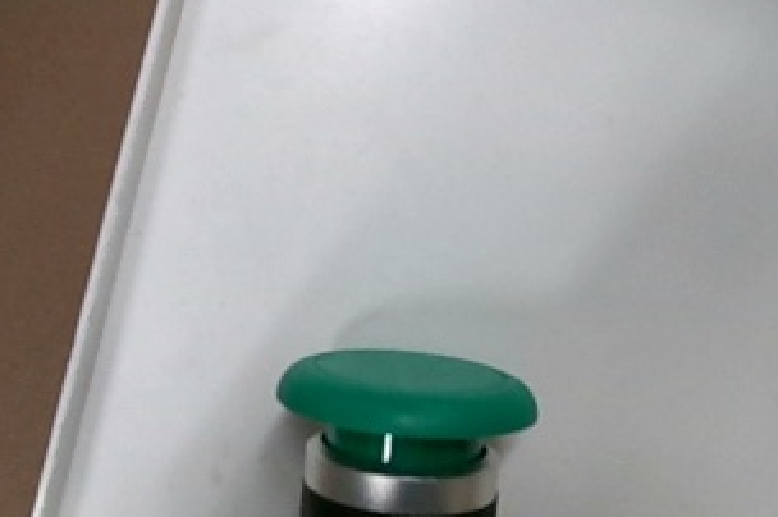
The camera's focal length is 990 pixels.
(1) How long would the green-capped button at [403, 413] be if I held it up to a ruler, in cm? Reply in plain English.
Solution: At its longest, the green-capped button at [403, 413] measures roughly 3.4 centimetres.
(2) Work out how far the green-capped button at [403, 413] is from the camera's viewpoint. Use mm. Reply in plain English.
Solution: From the viewpoint of this photo, the green-capped button at [403, 413] is 130 millimetres away.
